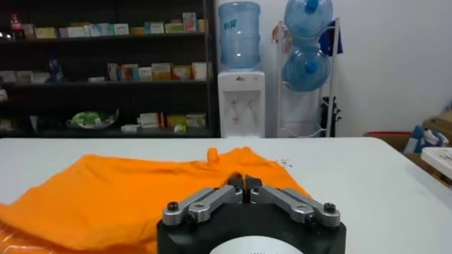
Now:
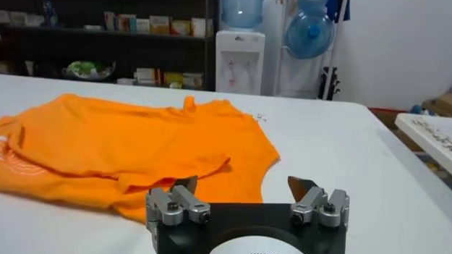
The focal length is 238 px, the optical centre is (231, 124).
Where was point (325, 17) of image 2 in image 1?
[319, 51]
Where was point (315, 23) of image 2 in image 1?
[312, 59]
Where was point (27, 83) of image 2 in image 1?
[42, 146]
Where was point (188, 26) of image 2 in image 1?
[189, 70]
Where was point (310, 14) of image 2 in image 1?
[306, 50]
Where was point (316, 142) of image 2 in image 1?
[349, 185]
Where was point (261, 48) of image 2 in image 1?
[262, 86]
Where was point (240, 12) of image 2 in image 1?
[239, 54]
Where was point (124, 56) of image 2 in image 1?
[127, 103]
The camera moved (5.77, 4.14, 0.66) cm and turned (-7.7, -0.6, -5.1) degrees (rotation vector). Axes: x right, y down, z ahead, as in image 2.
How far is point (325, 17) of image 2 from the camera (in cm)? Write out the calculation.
Match in image 1: (319, 51)
Lens distortion: small
With the camera's turn undone = (319, 51) rotated by (7.7, 0.6, 5.1) degrees = (334, 23)
Parallax in x = 334 - 325 = 9 px, too small to triangulate
Depth by eye ≈ 140.1 cm
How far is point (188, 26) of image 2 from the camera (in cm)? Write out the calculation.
Match in image 1: (189, 70)
Lens distortion: small
With the camera's turn undone = (189, 70) rotated by (7.7, 0.6, 5.1) degrees = (196, 32)
Parallax in x = 196 - 188 = 8 px, too small to triangulate
Depth by eye ≈ 168.7 cm
